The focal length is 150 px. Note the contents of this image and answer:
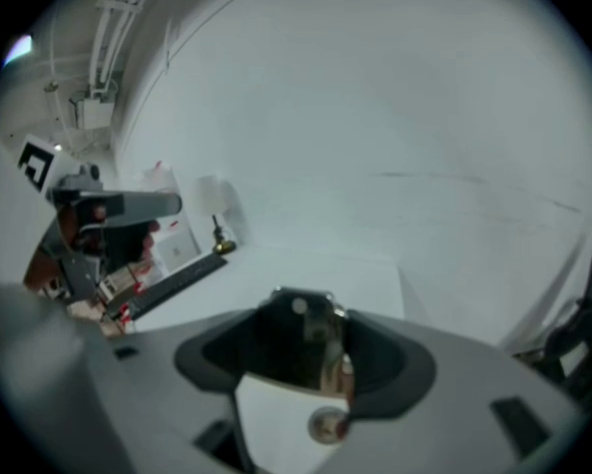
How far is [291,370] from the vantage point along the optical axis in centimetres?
9.1

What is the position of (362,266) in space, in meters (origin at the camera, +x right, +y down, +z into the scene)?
(0.237, 0.106, 0.500)

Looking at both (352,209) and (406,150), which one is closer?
(406,150)

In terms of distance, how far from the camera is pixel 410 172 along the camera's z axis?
0.348 metres

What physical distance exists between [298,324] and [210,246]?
1119 millimetres

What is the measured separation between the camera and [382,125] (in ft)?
1.083

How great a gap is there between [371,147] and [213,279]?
709 millimetres

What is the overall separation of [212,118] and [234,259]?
27.43 inches

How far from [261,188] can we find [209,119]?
47.1 centimetres

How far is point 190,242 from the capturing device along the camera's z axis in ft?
3.422

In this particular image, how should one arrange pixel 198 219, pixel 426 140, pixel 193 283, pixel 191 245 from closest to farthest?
pixel 426 140 → pixel 193 283 → pixel 198 219 → pixel 191 245

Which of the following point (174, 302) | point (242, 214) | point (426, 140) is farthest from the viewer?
point (242, 214)

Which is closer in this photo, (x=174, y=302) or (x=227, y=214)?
(x=174, y=302)

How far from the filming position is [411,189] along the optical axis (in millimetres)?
364

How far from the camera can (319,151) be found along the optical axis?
1.456 ft

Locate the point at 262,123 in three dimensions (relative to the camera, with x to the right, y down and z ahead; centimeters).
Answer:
(-13.0, -42.7, 48.3)

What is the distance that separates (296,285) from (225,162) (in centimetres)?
63.4

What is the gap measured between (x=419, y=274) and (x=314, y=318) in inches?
22.45

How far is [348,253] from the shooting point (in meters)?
0.550

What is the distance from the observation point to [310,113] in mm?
401

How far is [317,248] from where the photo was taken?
1.983 feet

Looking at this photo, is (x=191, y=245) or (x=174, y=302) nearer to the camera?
(x=174, y=302)

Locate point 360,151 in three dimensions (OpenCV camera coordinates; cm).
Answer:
(19.0, -25.6, 39.0)
